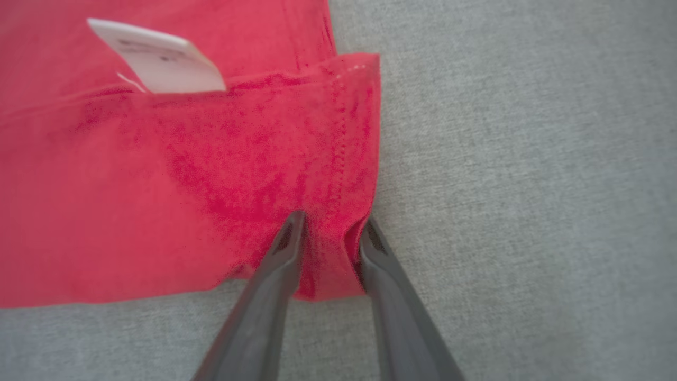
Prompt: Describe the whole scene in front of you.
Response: A red cloth with a white tag lies folded on a grey, fabric-like surface. My two dark gripper fingers reach in from the bottom of the view, on either side of a gathered part of the cloth's edge. The rest of the surface to the right is bare.

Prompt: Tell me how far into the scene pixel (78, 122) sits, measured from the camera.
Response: 0.113 m

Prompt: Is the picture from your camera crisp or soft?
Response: Soft and a bit hazy

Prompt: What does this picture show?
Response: It shows my gripper's two fingers at the edge of a folded red cloth with a white tag, on a plain grey surface.

